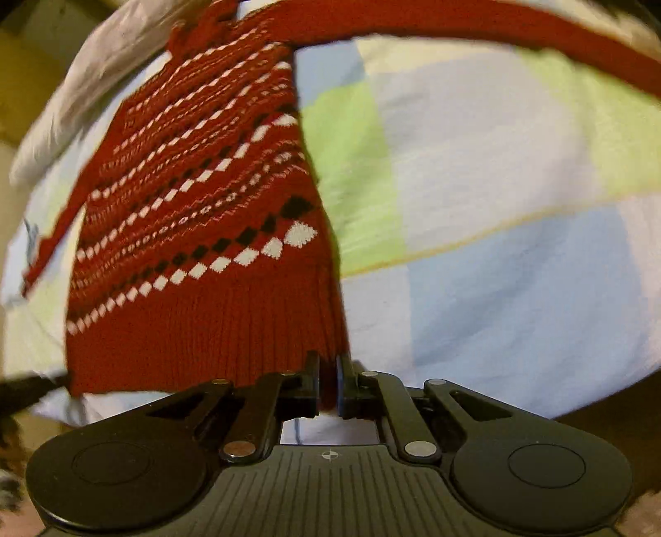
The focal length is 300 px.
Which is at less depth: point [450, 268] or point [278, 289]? point [450, 268]
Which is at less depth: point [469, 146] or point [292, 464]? point [292, 464]
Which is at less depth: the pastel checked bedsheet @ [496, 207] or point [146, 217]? the pastel checked bedsheet @ [496, 207]
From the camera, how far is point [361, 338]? about 179 mm
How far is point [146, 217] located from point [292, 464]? about 318 mm
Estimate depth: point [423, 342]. about 165 mm
